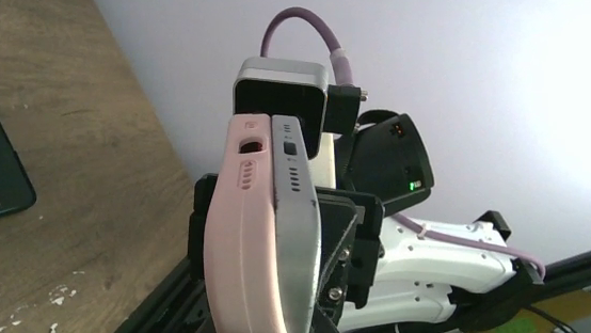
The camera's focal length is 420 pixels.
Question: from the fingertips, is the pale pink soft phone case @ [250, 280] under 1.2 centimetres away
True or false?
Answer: False.

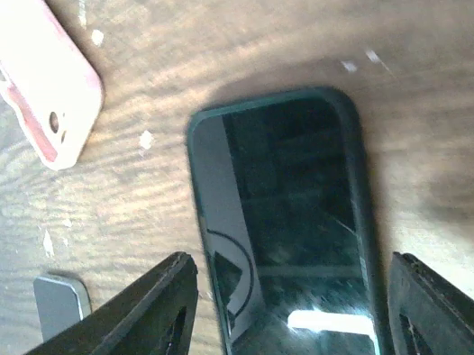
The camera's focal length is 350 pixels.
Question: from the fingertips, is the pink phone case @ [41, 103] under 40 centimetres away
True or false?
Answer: True.

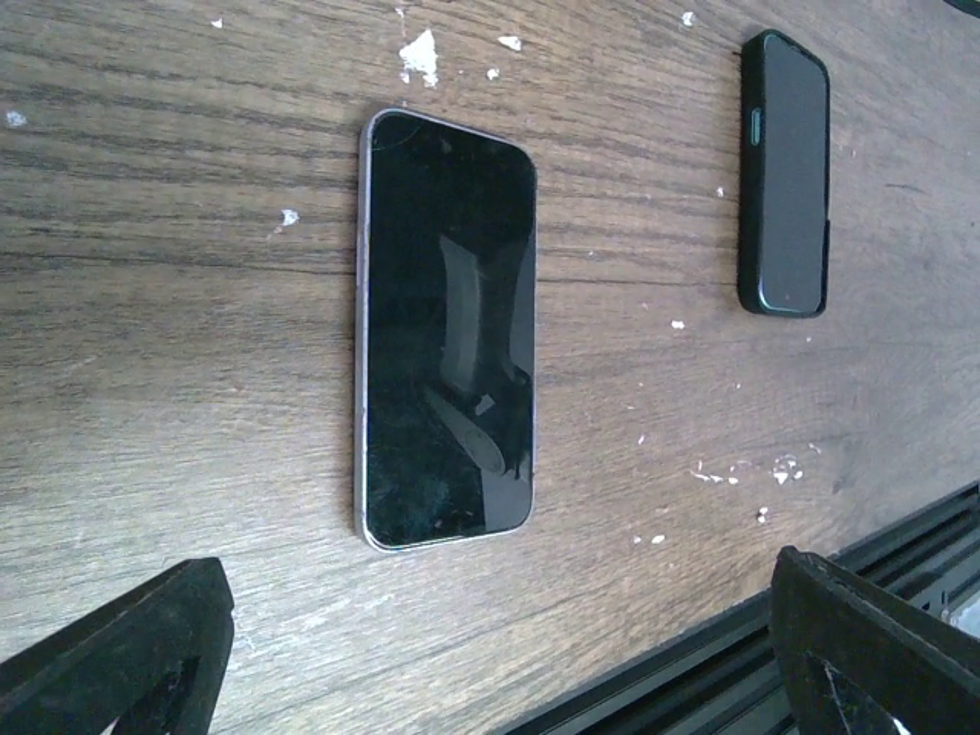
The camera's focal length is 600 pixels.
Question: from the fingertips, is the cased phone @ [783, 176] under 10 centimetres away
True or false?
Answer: False.

